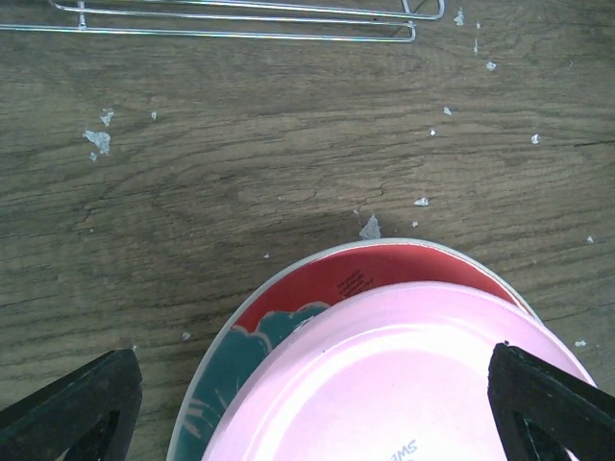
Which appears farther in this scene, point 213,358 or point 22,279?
point 22,279

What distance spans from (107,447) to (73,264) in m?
0.136

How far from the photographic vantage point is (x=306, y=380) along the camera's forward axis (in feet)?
0.522

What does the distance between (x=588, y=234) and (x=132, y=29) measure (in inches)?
13.53

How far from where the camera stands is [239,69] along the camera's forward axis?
0.236 m

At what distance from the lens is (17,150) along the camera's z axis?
193mm

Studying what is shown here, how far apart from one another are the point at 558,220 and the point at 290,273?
0.218 m

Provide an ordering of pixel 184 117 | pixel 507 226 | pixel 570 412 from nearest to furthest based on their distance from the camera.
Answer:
pixel 570 412 < pixel 184 117 < pixel 507 226

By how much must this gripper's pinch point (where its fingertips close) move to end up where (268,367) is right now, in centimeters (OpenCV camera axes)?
(-1.6, 1.4, 4.2)

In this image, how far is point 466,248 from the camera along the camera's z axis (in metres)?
0.250

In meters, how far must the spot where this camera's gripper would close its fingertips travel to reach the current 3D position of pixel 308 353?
0.060

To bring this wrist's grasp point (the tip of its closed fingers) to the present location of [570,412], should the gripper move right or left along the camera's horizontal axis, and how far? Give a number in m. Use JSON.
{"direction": "right", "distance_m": 0.045}

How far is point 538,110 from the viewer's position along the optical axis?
294 millimetres

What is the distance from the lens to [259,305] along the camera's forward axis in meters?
0.171

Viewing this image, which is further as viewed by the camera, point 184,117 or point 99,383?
point 184,117

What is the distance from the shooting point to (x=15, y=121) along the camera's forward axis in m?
0.196

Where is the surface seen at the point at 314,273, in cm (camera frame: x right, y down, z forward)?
(0.2, 1.9, 18.2)

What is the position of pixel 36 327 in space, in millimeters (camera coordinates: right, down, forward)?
(-132, 45, 179)

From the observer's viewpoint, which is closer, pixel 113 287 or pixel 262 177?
pixel 113 287

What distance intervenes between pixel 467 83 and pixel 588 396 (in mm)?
268

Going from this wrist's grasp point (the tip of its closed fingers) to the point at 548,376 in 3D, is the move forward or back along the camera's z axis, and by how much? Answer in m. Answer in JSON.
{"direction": "back", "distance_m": 0.022}

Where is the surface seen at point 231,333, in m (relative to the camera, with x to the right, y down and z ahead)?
(-0.035, 0.044, 0.164)

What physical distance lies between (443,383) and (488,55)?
253 millimetres

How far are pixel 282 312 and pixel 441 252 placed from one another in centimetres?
8.9

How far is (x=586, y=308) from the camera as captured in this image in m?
0.264

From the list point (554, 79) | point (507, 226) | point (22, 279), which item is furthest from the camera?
point (554, 79)

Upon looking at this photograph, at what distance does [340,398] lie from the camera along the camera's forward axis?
0.165 metres
